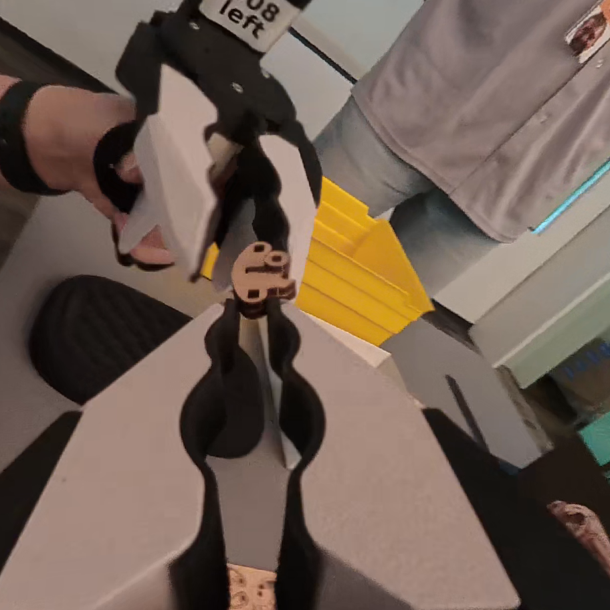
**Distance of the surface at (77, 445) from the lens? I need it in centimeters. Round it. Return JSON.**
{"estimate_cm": 8}

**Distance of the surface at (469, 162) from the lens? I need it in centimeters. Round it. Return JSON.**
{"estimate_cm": 101}

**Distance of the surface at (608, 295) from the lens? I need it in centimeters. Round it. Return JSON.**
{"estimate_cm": 354}

